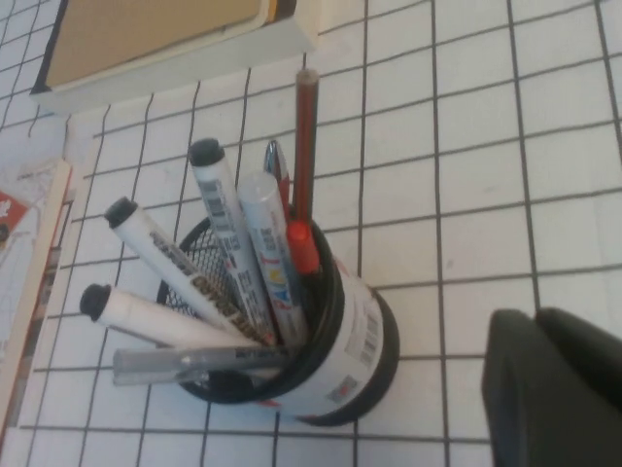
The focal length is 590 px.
The distance between the camera and the pen holder @ x=361, y=341 comes out to 27.2cm.
The 3D distance between the red-capped pen @ x=301, y=248 and the long thin red pen @ x=305, y=135 comes to 3.9cm.
The pen holder @ x=361, y=341 and the spot at pixel x=517, y=40 sit about 21.4cm from each other.
Between the spot at pixel x=256, y=159 and the spot at pixel x=209, y=396, the distance is 20.9cm.
The camera is separated from the spot at pixel x=606, y=356 by 9.4cm.
